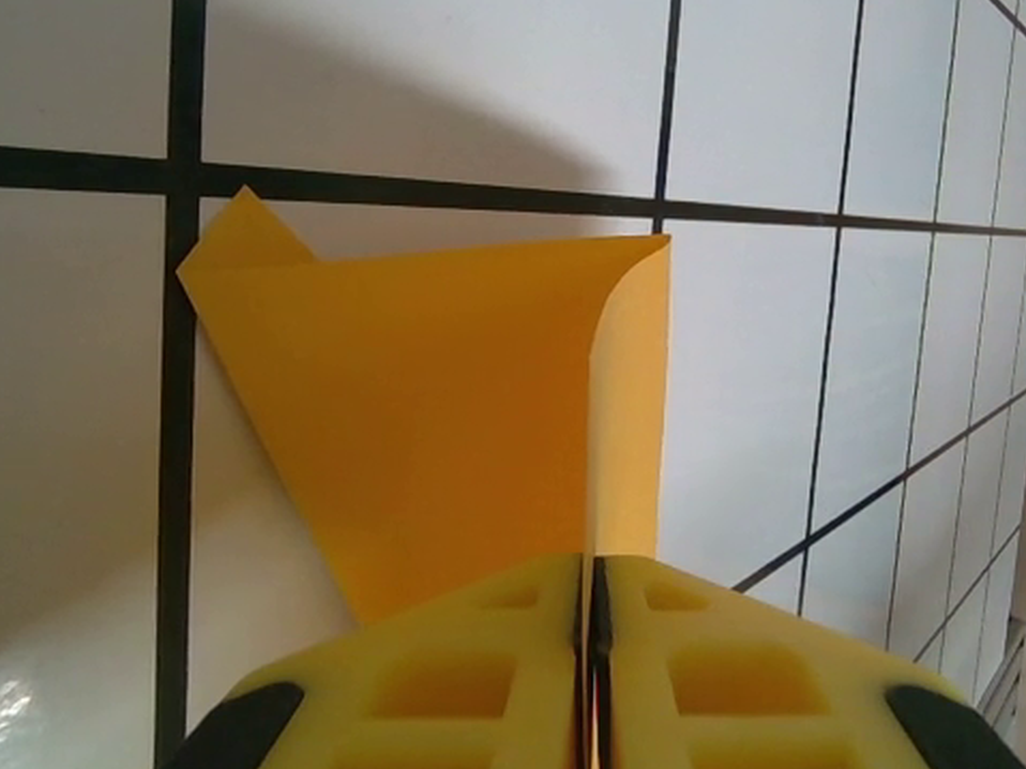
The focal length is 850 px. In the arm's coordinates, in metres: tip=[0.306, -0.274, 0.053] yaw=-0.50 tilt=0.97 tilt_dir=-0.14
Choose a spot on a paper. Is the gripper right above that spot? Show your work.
Paper: pixel (440, 410)
Going straight down, the gripper lands at: (455, 539)
Gap right in the picture: about -0.002 m
Gap up in the picture: about 0.017 m
Picture right, in the arm's axes = (cos(yaw), sin(yaw)) = (cos(-0.50), sin(-0.50)) = (0.878, -0.479)
Picture up, in the arm's axes = (-sin(yaw), cos(yaw)) = (0.479, 0.878)
Move = gap right * picture right + gap up * picture up = -0.002 * (0.878, -0.479) + 0.017 * (0.479, 0.878) = (0.006, 0.016) m
New position = tip + move = (0.306, -0.274) + (0.006, 0.016) = (0.312, -0.258) m
Distance to move = sqrt(0.006^2 + 0.016^2) = 0.017 m
Lined up (within 0.02 m)? 0.017 < 0.02, so yes
